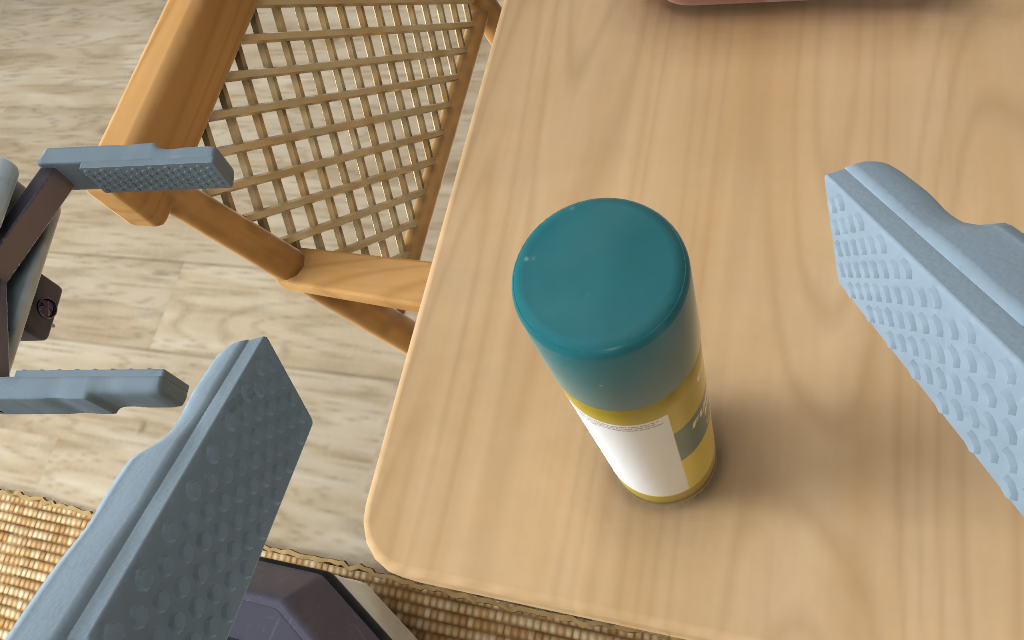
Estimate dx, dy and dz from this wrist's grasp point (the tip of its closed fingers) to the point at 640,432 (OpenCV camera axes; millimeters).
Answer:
(42, 44, 146)

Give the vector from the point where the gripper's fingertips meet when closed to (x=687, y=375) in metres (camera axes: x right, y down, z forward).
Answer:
(0.054, 0.021, 0.121)

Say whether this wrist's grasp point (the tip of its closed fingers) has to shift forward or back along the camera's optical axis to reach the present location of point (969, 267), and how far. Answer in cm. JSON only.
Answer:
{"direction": "back", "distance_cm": 5.1}

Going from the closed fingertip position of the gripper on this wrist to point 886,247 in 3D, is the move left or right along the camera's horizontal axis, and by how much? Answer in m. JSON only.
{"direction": "right", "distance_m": 0.047}

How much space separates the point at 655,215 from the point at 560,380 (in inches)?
2.54

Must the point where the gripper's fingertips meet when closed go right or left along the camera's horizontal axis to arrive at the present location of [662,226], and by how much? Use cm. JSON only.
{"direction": "right", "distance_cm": 3.9}

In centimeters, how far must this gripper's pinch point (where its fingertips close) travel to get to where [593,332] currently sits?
8.2

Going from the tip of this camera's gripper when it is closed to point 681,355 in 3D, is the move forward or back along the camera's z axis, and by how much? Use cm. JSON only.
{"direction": "forward", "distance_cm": 10.3}

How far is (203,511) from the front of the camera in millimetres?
115

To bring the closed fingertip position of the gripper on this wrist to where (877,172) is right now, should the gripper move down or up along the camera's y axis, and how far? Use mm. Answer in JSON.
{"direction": "up", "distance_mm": 22}

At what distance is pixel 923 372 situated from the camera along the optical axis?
0.11 m

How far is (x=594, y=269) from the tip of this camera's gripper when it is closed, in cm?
9.1

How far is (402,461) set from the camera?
0.46 meters

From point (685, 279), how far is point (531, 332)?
0.05m

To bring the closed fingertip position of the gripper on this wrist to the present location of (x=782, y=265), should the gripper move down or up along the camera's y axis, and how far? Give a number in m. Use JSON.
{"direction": "up", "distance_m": 0.030}

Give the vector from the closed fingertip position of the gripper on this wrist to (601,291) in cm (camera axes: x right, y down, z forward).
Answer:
(2.0, -0.7, 8.5)

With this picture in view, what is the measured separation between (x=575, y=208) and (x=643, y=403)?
70 millimetres

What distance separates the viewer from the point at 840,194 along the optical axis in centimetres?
12.6

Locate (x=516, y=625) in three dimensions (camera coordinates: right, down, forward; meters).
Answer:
(0.006, 0.437, 1.116)

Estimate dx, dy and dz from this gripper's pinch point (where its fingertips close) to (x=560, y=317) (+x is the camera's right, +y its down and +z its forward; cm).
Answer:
(0.8, 0.1, 8.5)
